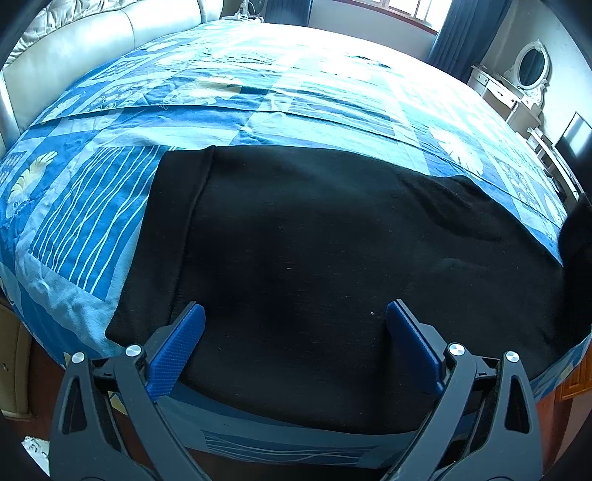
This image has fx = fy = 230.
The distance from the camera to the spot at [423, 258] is 14.2 cm.
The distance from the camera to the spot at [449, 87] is 66.7 cm.
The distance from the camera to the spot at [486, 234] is 17.0 cm.
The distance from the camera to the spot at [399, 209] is 15.6 cm.
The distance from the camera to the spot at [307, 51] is 49.0 cm.
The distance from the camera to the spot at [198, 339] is 10.1 cm.
